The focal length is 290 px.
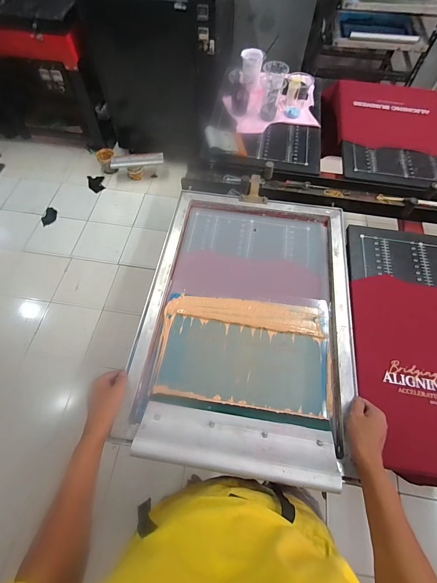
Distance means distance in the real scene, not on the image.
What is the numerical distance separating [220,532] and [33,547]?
26.3 centimetres

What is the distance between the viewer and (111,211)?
1.898 m

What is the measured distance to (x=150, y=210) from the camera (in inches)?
74.40

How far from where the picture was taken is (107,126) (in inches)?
77.41

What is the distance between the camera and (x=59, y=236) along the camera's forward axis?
1768 millimetres

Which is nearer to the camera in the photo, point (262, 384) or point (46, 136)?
point (262, 384)

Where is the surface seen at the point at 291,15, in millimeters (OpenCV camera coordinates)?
(463, -1754, 1859)

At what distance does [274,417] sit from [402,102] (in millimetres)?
1233

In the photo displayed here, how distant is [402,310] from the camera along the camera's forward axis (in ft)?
2.230

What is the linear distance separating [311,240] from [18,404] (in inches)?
55.91

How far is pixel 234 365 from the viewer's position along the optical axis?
624 millimetres

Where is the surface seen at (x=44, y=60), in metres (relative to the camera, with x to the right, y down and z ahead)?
(-0.930, -1.234, 1.561)

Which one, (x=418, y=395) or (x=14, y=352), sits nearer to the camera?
(x=418, y=395)

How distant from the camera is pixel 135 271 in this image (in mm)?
1666

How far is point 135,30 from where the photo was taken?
157.1 centimetres

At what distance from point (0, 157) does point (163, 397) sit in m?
2.370

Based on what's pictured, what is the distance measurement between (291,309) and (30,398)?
4.302ft

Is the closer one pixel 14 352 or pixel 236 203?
pixel 236 203

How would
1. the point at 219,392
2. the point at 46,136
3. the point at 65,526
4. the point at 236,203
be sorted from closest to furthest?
the point at 65,526, the point at 219,392, the point at 236,203, the point at 46,136

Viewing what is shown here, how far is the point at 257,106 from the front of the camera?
39.96 inches

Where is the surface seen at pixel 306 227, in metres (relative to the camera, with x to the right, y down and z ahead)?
(0.247, -0.178, 0.817)

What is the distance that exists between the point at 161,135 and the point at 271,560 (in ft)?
7.266

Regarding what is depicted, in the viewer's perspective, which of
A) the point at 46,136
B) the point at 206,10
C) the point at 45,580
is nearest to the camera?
the point at 45,580
